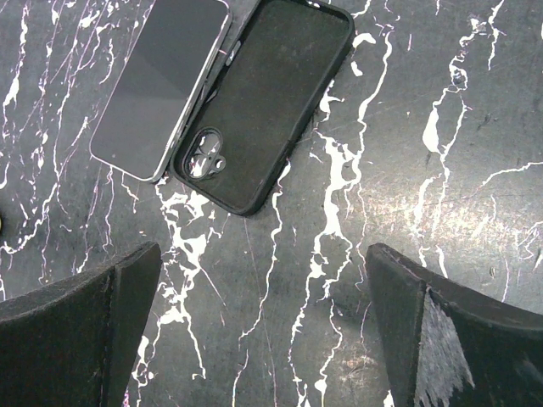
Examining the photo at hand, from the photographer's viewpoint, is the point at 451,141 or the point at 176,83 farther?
the point at 176,83

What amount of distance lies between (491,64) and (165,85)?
218 mm

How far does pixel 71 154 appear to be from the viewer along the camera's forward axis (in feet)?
1.025

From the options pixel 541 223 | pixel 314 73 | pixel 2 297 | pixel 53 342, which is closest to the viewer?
pixel 53 342

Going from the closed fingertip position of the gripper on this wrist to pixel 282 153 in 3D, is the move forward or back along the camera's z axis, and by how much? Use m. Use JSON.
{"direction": "forward", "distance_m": 0.091}

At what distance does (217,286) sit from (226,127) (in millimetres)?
110

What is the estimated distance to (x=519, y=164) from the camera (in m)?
0.199

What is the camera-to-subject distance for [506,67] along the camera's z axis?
207 millimetres

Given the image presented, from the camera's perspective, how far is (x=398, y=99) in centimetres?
22.6

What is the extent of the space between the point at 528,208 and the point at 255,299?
0.168 metres

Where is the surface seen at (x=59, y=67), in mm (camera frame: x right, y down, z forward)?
(-189, -121, 331)

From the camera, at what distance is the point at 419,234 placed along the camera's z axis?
212 mm

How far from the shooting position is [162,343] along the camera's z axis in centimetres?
26.0

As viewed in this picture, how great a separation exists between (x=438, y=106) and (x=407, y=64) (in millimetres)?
34

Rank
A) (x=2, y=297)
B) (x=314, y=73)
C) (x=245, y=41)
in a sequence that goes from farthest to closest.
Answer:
(x=2, y=297)
(x=245, y=41)
(x=314, y=73)

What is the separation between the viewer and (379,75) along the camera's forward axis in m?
0.232

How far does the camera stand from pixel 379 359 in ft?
0.689

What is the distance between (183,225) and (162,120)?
7.9cm

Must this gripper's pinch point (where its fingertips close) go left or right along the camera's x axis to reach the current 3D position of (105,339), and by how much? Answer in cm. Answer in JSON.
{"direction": "left", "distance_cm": 4.3}

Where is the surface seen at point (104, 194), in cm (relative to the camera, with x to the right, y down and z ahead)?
(-13.2, -0.7, 29.5)

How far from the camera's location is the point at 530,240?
192 mm

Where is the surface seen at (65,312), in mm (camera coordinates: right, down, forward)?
(-47, 25, 85)

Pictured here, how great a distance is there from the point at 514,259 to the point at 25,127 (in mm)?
395

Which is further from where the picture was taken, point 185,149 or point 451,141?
point 185,149

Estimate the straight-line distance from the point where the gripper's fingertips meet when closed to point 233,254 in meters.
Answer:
0.104

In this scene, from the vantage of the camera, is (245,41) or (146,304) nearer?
(146,304)

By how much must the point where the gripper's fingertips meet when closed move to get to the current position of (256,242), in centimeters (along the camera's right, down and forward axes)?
(-0.6, 0.7, 9.6)
